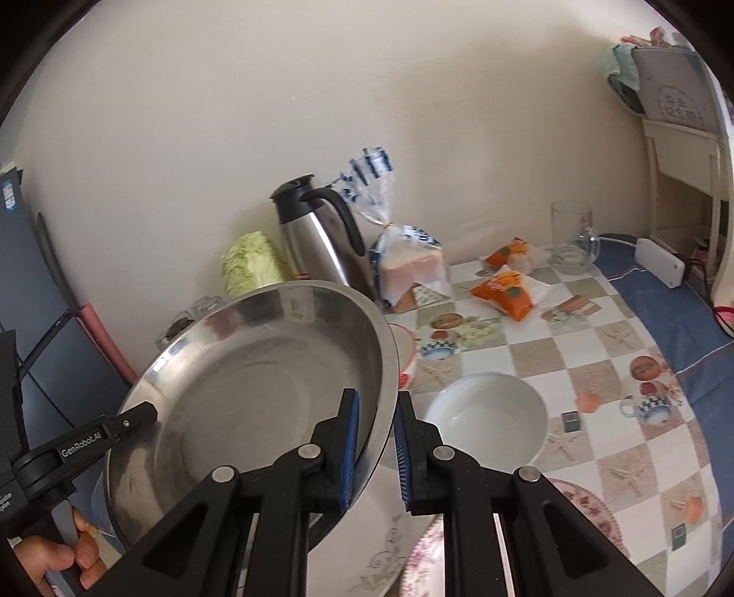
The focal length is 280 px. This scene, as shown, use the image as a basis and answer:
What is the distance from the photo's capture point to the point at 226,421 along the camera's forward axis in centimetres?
18.2

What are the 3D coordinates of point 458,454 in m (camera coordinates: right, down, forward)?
(0.027, 0.040, 0.078)

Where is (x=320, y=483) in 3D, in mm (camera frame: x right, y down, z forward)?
(-15, 46, 72)

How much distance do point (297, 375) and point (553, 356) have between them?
0.307m

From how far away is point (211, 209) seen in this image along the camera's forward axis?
59.5cm

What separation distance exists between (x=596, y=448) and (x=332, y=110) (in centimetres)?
66.6

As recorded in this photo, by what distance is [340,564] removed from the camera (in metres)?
0.193

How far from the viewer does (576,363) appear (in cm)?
28.2

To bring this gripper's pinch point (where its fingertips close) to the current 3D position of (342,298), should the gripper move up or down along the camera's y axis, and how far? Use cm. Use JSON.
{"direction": "up", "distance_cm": 5.4}

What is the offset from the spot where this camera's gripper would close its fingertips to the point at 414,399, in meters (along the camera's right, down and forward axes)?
(0.053, 0.058, 0.214)

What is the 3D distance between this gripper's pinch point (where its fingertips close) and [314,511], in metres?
0.066

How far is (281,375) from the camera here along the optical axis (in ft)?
0.650

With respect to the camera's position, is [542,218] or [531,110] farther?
[542,218]

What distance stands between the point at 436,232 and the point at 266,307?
0.431 m

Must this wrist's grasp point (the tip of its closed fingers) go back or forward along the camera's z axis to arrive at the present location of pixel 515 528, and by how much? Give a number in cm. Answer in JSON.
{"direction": "back", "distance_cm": 7.5}

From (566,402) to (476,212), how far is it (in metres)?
0.409

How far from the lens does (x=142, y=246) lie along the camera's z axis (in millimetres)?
692

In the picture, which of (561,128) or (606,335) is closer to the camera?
(606,335)

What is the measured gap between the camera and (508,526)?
2.34 inches

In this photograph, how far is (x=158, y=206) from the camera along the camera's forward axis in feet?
1.971

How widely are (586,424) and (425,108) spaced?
0.556 m

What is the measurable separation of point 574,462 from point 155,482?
36.8 centimetres

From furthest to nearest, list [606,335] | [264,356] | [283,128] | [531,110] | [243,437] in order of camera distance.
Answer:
[283,128]
[531,110]
[606,335]
[264,356]
[243,437]

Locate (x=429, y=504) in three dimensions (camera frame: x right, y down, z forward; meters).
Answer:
(0.016, 0.050, 0.066)

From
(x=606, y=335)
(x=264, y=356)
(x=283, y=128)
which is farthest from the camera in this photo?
(x=283, y=128)

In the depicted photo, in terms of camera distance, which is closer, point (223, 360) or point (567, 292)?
point (223, 360)

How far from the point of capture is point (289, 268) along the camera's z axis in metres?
0.566
